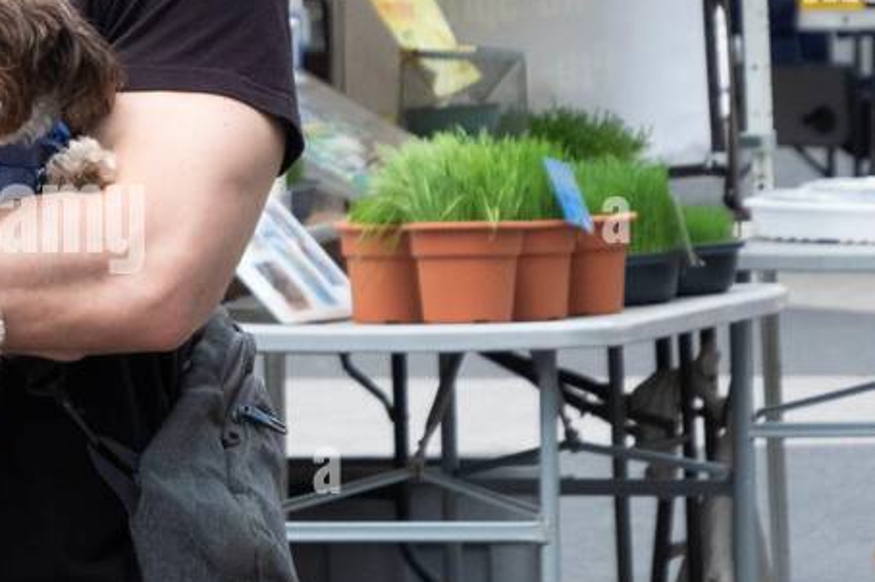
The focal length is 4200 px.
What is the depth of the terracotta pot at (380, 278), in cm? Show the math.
Edges: (369, 225), (384, 325)
Physical span ≈ 19.8 cm
Span in pixels = sqrt((384 - 369)^2 + (325 - 225)^2) = 101 px
Distance from the camera = focal length * physical span / span in pixels = 4200 * 19.8 / 101 = 823.4 cm
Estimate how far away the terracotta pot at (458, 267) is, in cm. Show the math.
Edges: (405, 236), (525, 236)
Physical span ≈ 23.0 cm
Span in pixels = 525 - 405 = 120 px
Distance from the camera = focal length * physical span / span in pixels = 4200 * 23.0 / 120 = 805.0 cm
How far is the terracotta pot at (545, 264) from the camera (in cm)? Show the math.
Edges: (551, 219), (540, 322)
Physical span ≈ 20.0 cm
Span in pixels = sqrt((551 - 540)^2 + (322 - 219)^2) = 104 px
Distance from the camera = focal length * physical span / span in pixels = 4200 * 20.0 / 104 = 807.7 cm
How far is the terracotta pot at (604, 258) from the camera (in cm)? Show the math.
Edges: (603, 213), (596, 318)
Physical span ≈ 20.6 cm
Span in pixels = sqrt((603 - 596)^2 + (318 - 213)^2) = 105 px
Distance from the camera = focal length * physical span / span in pixels = 4200 * 20.6 / 105 = 824.0 cm
